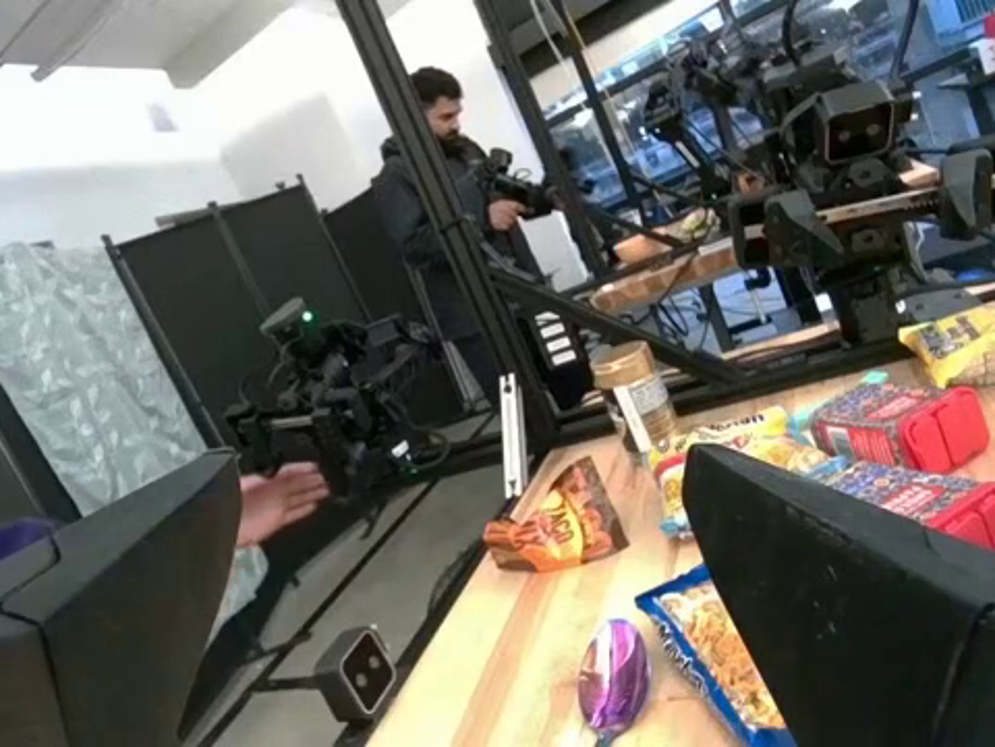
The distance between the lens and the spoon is 376mm.
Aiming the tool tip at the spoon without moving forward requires 100mm right and 232mm down.
